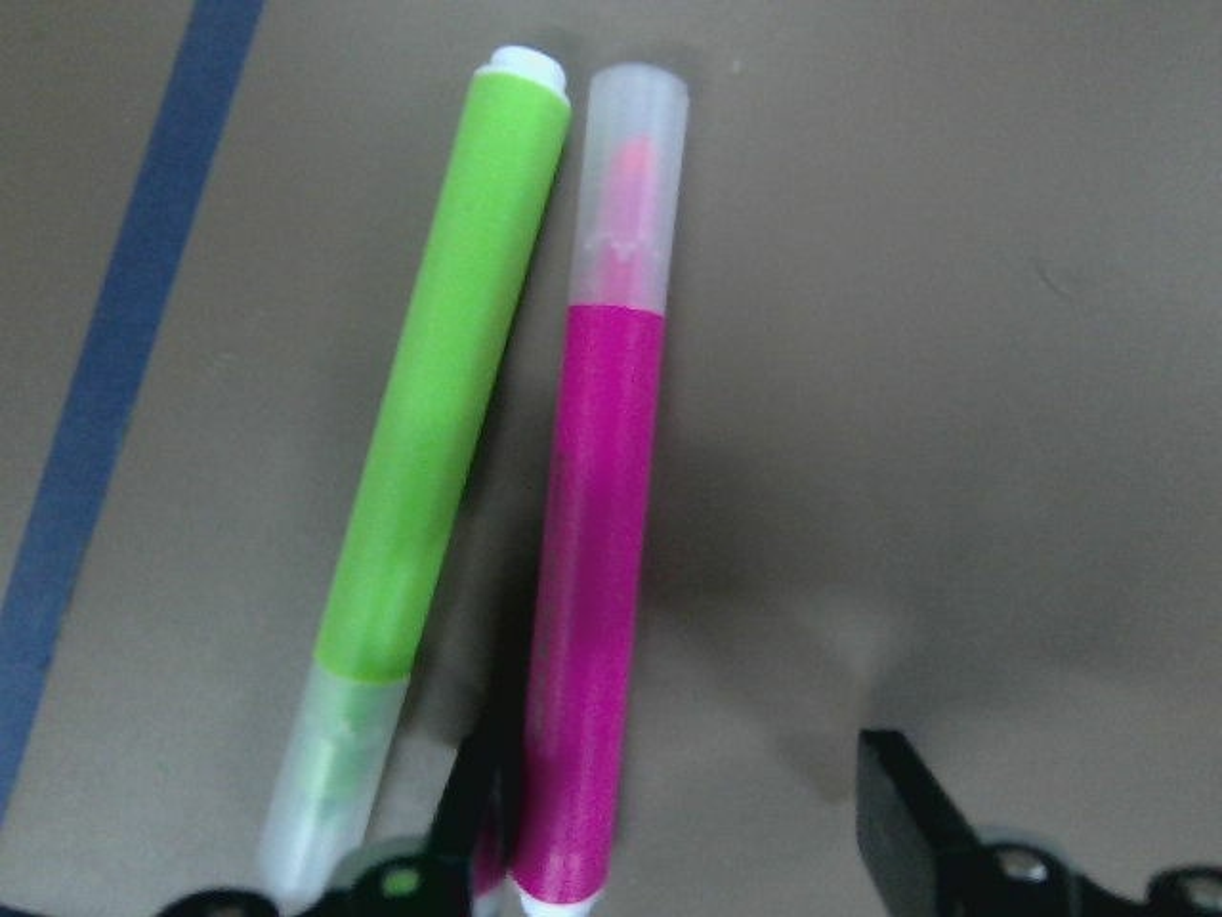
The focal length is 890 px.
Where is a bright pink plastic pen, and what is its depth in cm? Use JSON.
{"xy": [638, 100], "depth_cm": 13.6}
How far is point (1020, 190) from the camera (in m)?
0.152
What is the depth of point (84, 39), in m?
0.139
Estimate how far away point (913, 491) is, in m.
0.154
